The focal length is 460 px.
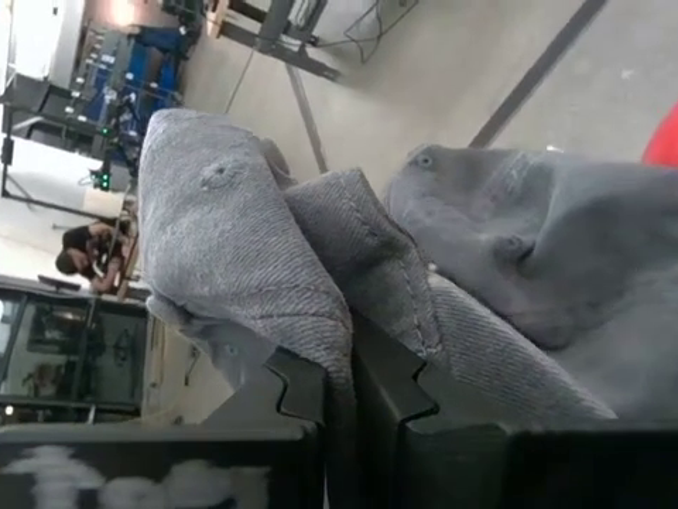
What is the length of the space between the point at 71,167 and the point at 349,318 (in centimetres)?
396.2

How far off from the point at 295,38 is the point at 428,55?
84.4 cm

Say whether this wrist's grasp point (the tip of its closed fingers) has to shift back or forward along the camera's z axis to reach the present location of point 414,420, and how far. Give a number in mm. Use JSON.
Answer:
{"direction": "back", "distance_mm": 50}

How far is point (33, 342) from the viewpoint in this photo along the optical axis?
4335mm

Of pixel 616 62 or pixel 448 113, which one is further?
pixel 448 113

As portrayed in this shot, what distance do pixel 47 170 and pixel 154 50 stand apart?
6.403 feet

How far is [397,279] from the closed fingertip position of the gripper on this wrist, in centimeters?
1.9

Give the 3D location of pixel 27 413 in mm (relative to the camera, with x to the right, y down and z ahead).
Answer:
(-2990, 1529, 4108)

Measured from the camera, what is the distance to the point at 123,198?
277.2 centimetres

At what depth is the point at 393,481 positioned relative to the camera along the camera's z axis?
66 mm

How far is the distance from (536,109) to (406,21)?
0.994 meters

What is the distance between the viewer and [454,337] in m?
0.111

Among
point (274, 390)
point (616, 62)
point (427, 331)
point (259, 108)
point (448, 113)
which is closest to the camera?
point (274, 390)

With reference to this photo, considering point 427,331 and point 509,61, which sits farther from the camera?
point 509,61

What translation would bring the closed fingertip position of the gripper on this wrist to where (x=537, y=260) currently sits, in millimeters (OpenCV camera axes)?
(71, -16, 63)

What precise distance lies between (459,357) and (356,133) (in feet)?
7.671

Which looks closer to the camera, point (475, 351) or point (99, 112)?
point (475, 351)

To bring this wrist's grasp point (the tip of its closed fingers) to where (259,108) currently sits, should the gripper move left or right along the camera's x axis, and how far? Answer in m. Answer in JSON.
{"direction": "left", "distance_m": 0.651}

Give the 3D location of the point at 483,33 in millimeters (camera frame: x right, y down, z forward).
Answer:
(528, -814, 1735)

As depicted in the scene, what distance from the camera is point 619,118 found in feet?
4.097

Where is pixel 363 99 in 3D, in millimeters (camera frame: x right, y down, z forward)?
(120, -793, 2369)

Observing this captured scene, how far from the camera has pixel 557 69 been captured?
1.441 metres

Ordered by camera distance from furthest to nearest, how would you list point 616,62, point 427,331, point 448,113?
point 448,113 > point 616,62 > point 427,331

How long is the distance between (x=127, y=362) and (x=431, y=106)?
4.220m

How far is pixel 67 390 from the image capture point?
4.379m

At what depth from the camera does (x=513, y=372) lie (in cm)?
11.1

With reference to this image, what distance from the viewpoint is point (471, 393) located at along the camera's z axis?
0.221 feet
